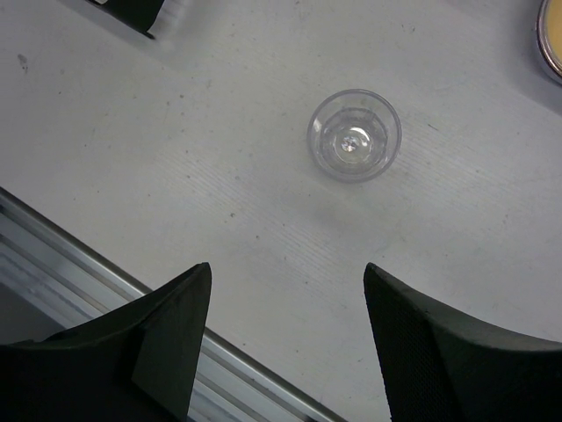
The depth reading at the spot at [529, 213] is 0.283 m.
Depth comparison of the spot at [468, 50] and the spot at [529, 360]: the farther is the spot at [468, 50].
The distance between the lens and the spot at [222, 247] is 0.337 m.
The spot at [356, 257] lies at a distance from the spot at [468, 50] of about 0.195 m.
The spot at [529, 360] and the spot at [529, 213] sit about 0.292 m from each other.
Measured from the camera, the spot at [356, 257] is 0.314 m away.
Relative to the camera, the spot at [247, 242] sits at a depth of 0.332 m.
